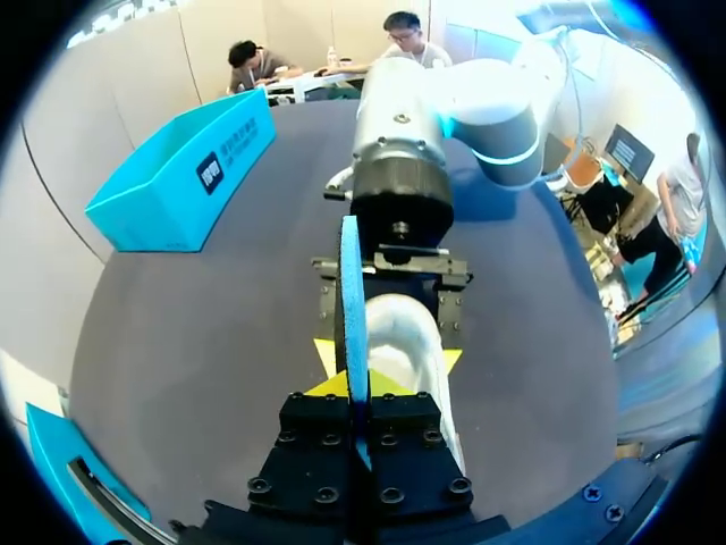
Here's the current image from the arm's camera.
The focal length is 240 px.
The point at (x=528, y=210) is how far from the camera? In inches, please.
13.4in
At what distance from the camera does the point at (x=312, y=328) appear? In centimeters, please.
24.3cm
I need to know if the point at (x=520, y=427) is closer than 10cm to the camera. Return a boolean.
false
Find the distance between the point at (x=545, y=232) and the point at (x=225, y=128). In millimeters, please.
569mm
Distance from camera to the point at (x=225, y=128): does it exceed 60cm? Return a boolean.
false
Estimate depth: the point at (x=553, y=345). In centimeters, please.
21.7cm
